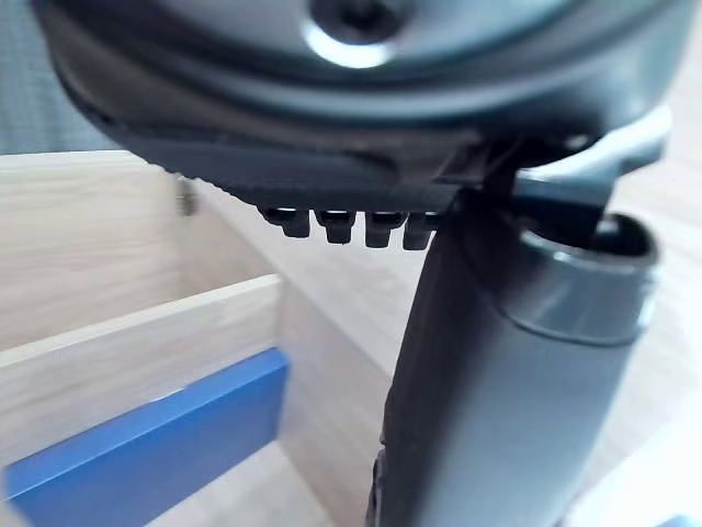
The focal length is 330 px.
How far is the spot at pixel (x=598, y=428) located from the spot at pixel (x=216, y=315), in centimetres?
38.5 centimetres
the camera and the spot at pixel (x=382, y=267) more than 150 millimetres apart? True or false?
true
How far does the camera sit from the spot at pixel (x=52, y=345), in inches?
11.0 inches
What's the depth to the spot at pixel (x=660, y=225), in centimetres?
19.0 centimetres
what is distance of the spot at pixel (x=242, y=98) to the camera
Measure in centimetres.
4.6 centimetres
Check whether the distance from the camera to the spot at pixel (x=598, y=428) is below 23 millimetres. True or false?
false
